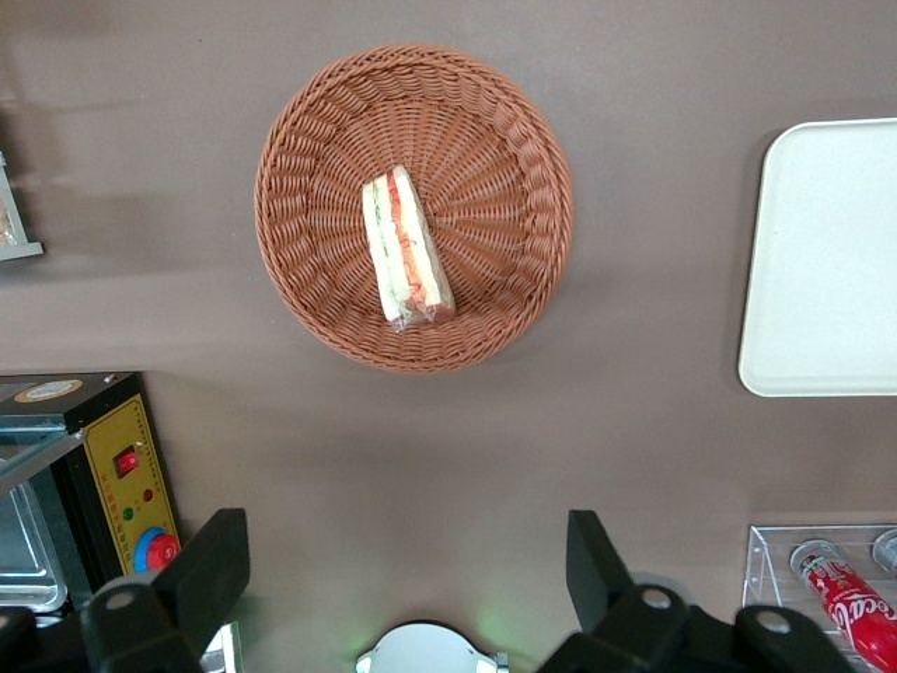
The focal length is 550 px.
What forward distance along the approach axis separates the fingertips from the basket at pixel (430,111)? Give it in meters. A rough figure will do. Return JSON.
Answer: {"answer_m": 0.38}
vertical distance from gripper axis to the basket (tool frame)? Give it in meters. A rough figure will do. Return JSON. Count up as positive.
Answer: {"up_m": 0.21}
